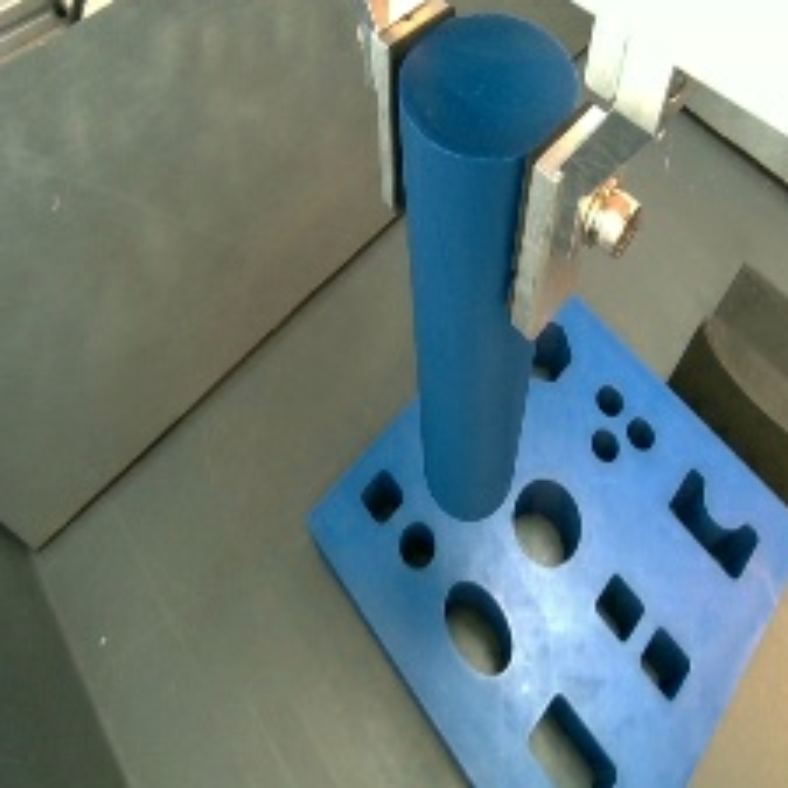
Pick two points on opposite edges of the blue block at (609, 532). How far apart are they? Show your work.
Real size ≈ 23.0 cm
Edge pixels: (428, 715), (710, 432)
Size in the image = √((710 - 428)² + (715 - 432)²) = 400 px
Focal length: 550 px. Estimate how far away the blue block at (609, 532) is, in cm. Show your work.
Depth = focal length · real size / size in the image = 550 · 23.0 / 400 = 31.6 cm
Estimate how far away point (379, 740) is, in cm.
33.9
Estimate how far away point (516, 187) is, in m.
0.12
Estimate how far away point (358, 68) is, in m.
0.47
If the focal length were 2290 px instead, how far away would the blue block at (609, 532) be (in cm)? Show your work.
Depth = focal length · real size / size in the image = 2290 · 23.0 / 400 = 131.7 cm
